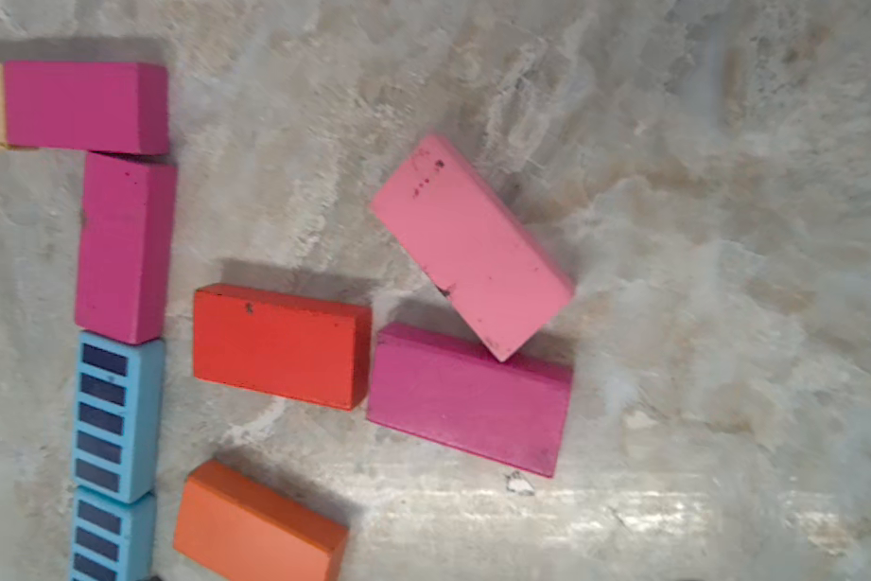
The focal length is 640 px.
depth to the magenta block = 8.9 in
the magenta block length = 2.5 in
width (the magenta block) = 1.3 in
